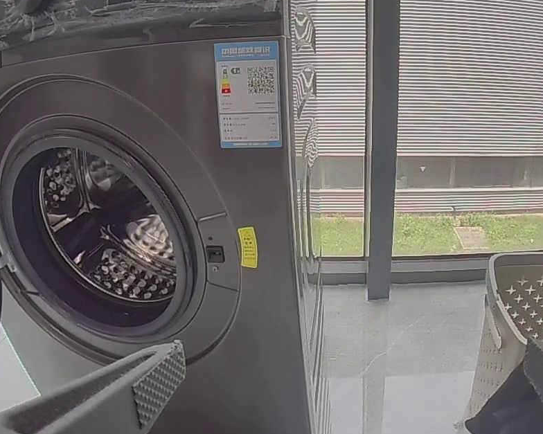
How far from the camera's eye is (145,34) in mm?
347

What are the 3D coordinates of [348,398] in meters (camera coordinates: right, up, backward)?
(0.155, -0.407, -0.754)

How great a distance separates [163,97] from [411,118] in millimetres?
785

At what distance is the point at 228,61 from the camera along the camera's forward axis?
34.7 centimetres

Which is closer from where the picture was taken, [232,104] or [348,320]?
[232,104]

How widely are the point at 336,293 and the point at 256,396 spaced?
1.957ft

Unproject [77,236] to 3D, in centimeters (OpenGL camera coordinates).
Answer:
(-34.3, -4.0, -62.1)

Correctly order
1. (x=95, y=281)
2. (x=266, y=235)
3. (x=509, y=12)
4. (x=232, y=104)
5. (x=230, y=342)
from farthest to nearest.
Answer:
1. (x=509, y=12)
2. (x=95, y=281)
3. (x=230, y=342)
4. (x=266, y=235)
5. (x=232, y=104)

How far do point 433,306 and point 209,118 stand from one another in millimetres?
896

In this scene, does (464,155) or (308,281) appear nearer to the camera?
(308,281)

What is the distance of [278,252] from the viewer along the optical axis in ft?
1.414

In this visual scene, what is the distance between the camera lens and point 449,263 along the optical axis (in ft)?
3.543

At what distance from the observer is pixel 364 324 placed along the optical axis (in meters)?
0.963

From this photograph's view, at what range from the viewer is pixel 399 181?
41.05 inches

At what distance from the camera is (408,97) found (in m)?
0.924

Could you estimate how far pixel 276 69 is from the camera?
1.124ft

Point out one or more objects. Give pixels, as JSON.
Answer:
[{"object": "drum", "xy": [98, 230]}]

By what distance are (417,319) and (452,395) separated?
10.69 inches
